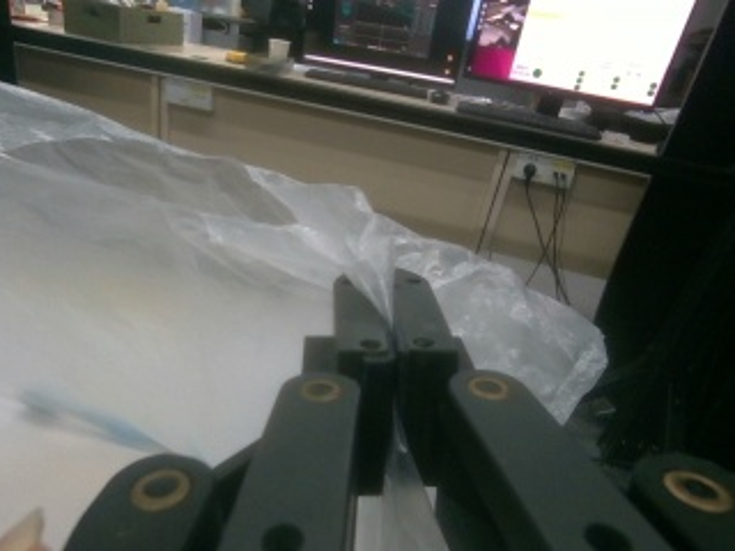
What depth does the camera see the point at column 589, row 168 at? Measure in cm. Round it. roughly 156 cm
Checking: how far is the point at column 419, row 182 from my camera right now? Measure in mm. roughly 1721 mm
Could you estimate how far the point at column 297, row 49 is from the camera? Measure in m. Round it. roughly 1.96 m
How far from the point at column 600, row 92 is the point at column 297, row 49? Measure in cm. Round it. roughly 112 cm
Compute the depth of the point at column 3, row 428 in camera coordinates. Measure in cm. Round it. roughly 33 cm
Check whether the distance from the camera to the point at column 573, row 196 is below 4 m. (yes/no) yes
